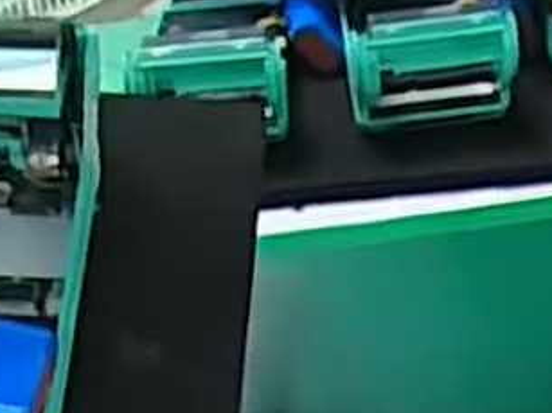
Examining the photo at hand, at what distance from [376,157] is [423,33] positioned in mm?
77

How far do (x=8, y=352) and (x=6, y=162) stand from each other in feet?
0.307

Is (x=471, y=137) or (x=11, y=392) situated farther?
(x=471, y=137)

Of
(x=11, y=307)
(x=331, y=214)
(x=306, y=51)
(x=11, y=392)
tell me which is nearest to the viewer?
(x=11, y=392)

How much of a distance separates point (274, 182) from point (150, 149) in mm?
164

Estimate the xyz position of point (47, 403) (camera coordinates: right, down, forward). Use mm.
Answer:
(-74, 64, 426)

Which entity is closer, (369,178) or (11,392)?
(11,392)

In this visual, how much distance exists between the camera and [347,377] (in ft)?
3.355

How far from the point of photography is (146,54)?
62.4cm

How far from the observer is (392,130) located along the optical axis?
673 millimetres

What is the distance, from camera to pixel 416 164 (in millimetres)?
675

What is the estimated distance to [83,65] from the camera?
478 mm

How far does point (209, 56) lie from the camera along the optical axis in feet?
2.063

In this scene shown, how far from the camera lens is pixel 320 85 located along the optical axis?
704 mm

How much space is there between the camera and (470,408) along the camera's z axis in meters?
1.039

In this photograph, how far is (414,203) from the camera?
0.661 m

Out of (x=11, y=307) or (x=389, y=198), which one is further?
(x=389, y=198)

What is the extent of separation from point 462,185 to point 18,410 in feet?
1.048

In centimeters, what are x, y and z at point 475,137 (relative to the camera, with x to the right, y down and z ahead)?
(10.0, -3.4, 68.2)

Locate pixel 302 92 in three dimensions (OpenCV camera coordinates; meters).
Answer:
(0.014, -0.059, 0.703)

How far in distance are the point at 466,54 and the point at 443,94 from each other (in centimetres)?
2.2

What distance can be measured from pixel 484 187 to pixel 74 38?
0.268m

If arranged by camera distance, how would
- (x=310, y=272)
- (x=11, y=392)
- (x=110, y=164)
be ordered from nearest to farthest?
(x=11, y=392), (x=110, y=164), (x=310, y=272)
